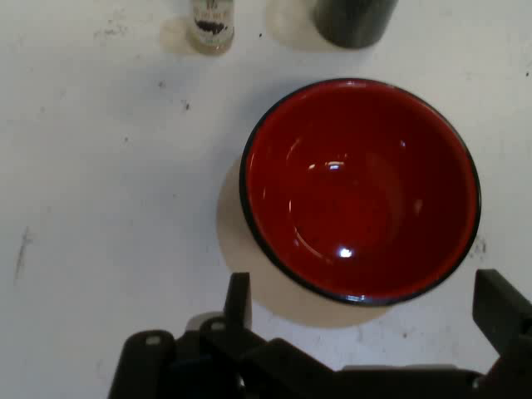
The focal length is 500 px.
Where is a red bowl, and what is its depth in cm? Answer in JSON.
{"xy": [361, 187], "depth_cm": 38.6}
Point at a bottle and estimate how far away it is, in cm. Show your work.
Location: (213, 16)
Edges: (191, 27), (233, 27)
Apparent size = 233 - 191 = 42 px
Real size: about 3.4 cm
Distance from the camera = focal length * real size / apparent size = 500 * 3.4 / 42 = 40.5 cm
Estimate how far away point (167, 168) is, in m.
0.385
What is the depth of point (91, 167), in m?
0.381
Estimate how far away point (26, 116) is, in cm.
39.2
